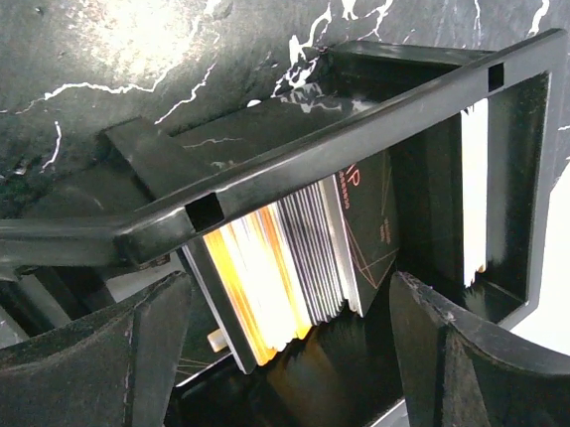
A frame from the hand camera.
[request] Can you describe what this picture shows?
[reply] Two dark gripper fingers reach towards a black holder with stacks of thin orange, white and dark card-like items in it, on a black surface with white marble-like veins.
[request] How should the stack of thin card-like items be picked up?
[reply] Grip gently by the sides, keeping them together.
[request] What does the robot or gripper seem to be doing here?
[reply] It seems to be picking up or placing card-like items in a black holder.
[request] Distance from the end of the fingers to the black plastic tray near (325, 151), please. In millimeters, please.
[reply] Approximately 62 mm.
